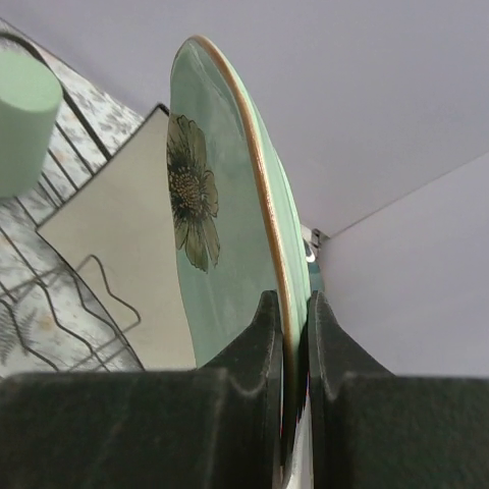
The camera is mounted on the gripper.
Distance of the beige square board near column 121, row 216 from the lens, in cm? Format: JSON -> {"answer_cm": 39}
